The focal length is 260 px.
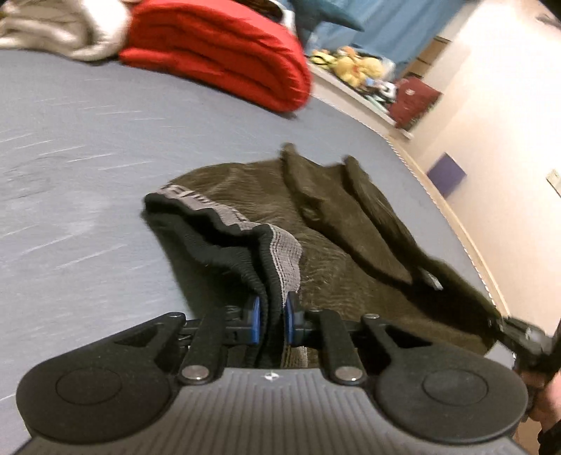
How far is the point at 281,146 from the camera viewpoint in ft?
2.112

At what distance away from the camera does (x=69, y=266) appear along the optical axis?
0.204 meters

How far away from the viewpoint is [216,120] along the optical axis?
0.565 m

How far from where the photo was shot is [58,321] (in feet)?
0.543

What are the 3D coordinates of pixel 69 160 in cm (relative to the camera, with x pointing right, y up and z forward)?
(-28.8, 10.4, 27.5)

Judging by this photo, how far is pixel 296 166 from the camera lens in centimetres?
49.9

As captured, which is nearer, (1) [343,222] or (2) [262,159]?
(1) [343,222]

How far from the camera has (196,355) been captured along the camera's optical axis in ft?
0.225

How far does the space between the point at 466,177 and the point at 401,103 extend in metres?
0.630

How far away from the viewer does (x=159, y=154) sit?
389 millimetres

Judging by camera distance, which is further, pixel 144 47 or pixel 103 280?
pixel 144 47

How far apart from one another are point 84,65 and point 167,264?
644mm

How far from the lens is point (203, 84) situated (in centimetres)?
67.4

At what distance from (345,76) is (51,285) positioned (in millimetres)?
1650

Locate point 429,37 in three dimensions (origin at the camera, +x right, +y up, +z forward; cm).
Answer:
(133.2, 166.0, 141.6)

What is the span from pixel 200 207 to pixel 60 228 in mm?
169
